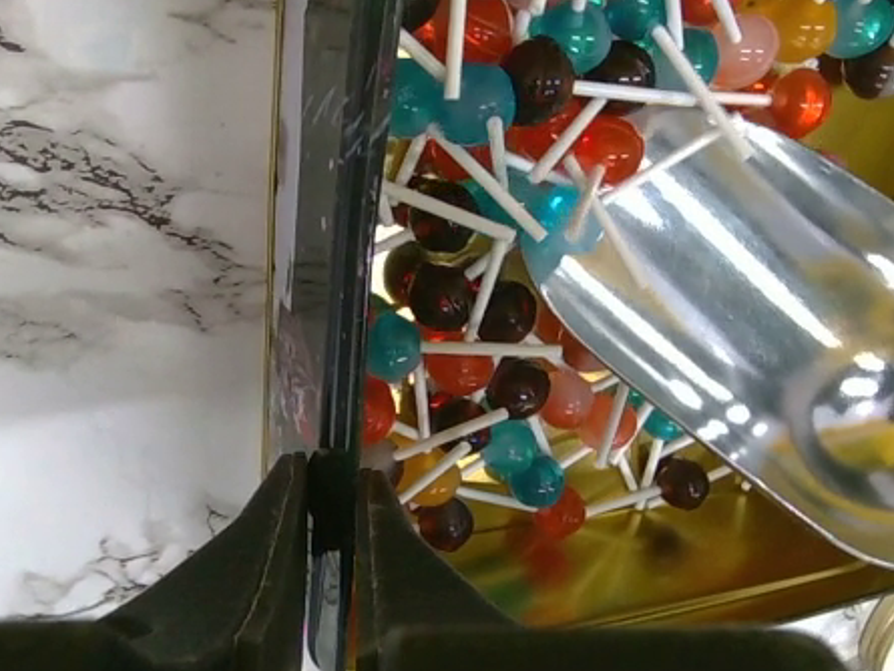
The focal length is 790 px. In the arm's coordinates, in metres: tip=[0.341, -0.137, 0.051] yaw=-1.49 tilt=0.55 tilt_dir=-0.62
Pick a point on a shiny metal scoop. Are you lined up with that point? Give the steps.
Shiny metal scoop: pixel (802, 324)
Where the gripper would land: (291, 406)
Gap right in the picture ≈ 0.093 m
Gap up in the picture ≈ 0.025 m
Picture right, in the arm's axes = (cos(yaw), sin(yaw)) = (cos(-1.49), sin(-1.49)) = (0.081, -0.997)
Picture up, in the arm's axes = (-sin(yaw), cos(yaw)) = (0.997, 0.081)
Move = gap right * picture right + gap up * picture up = 0.093 * (0.081, -0.997) + 0.025 * (0.997, 0.081) = (0.032, -0.091) m
Goal = tip + move = (0.341, -0.137) + (0.032, -0.091) = (0.373, -0.228) m
Length of the move = sqrt(0.032^2 + (-0.091)^2) = 0.096 m
Lined up (within 0.02 m)? 0.096 >= 0.02, so no
